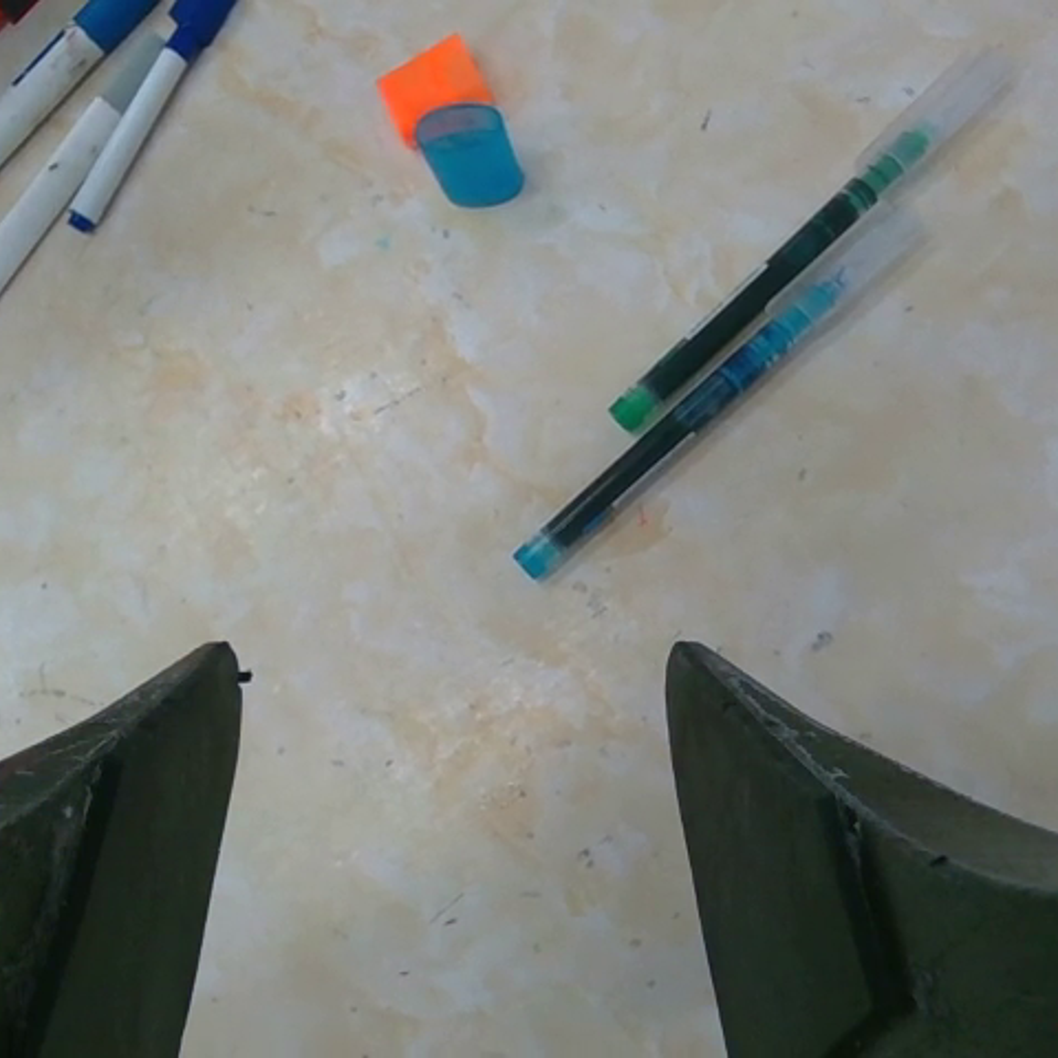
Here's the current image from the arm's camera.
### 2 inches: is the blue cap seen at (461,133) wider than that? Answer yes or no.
No.

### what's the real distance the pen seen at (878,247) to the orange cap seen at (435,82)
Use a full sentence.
The Euclidean distance from the pen seen at (878,247) to the orange cap seen at (435,82) measures 5.6 inches.

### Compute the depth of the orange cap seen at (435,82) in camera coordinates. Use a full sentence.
The camera depth at the orange cap seen at (435,82) is 11.7 inches.

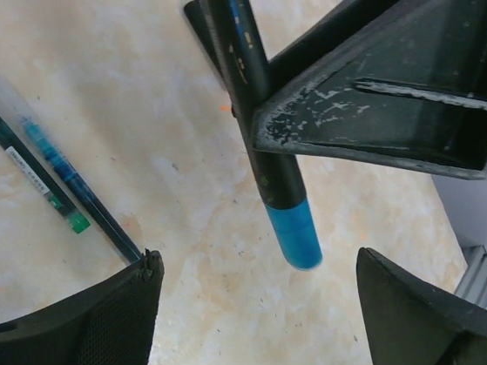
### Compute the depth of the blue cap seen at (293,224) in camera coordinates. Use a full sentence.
The camera depth at the blue cap seen at (293,224) is 5.5 inches.

